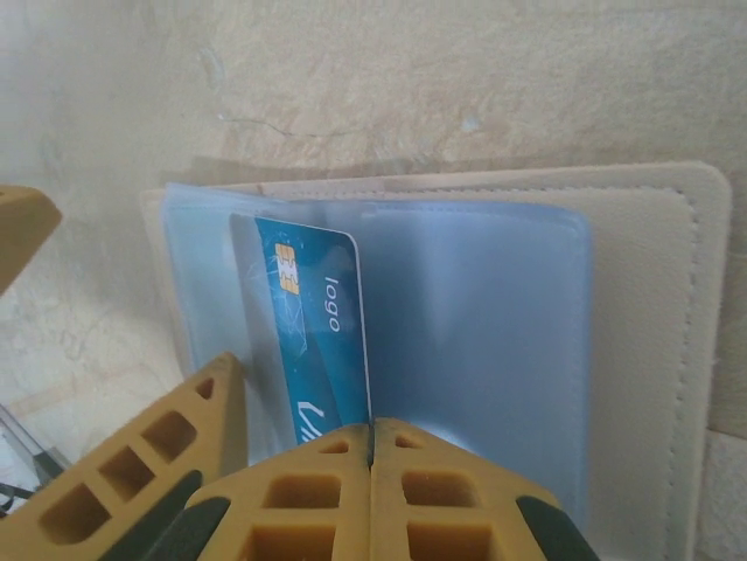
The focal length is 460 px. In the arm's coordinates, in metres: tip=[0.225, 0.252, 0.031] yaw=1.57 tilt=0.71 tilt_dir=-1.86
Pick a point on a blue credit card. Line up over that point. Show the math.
Blue credit card: pixel (305, 333)
Where the gripper would land: (416, 412)
Offset right in the picture ≈ -0.024 m
Offset up in the picture ≈ 0.017 m
Picture right, in the arm's axes = (cos(yaw), sin(yaw)) = (cos(1.57), sin(1.57)) = (0.001, 1.000)
Picture up, in the arm's axes = (-sin(yaw), cos(yaw)) = (-1.000, 0.001)
Move = offset right × picture right + offset up × picture up = -0.024 × (0.001, 1.000) + 0.017 × (-1.000, 0.001) = (-0.017, -0.024) m
Goal = tip + move = (0.225, 0.252) + (-0.017, -0.024) = (0.208, 0.228) m
Length of the move = √((-0.017)² + (-0.024)²) = 0.029 m
Lined up before moving (within 0.02 m)? 0.029 ≥ 0.02, so no
